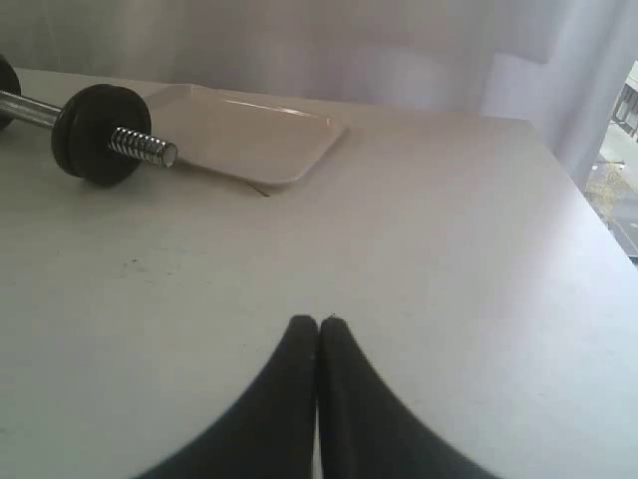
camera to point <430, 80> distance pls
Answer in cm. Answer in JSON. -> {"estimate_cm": 69.5}
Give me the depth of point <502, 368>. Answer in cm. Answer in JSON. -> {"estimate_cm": 31.8}
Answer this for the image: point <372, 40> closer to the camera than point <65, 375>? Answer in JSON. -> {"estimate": false}
